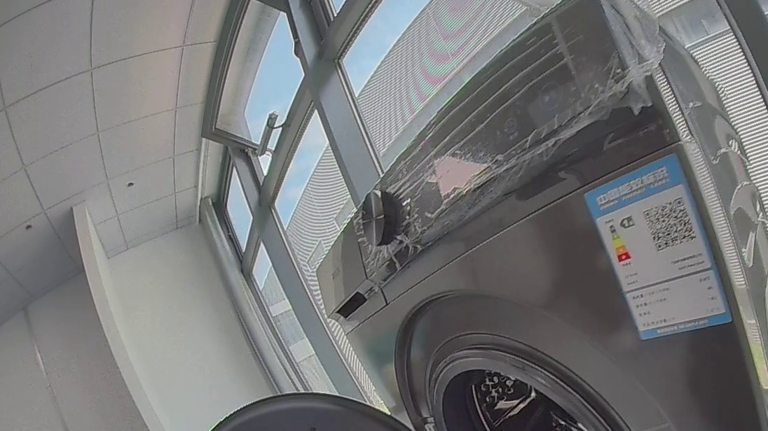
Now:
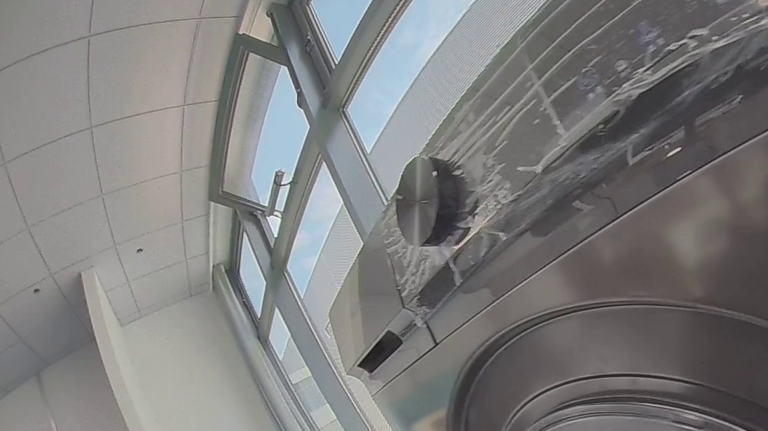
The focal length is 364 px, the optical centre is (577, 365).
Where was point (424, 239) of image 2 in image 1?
[378, 241]
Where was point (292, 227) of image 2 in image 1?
[281, 168]
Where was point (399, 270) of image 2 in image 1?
[364, 255]
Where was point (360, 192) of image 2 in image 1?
[347, 140]
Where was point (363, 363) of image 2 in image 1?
[340, 310]
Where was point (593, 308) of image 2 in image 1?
[468, 295]
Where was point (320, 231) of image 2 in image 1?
[307, 166]
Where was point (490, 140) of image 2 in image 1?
[413, 190]
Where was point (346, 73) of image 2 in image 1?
[344, 26]
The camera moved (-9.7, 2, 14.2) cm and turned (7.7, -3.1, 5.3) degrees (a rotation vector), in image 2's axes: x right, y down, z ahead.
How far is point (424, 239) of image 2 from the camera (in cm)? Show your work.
Same point in image 1: (378, 241)
Lens distortion: too large to triangulate
Depth by eye ≈ 21.2 cm
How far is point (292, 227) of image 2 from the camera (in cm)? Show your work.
Same point in image 1: (281, 168)
Lens distortion: too large to triangulate
Depth by eye ≈ 183.9 cm
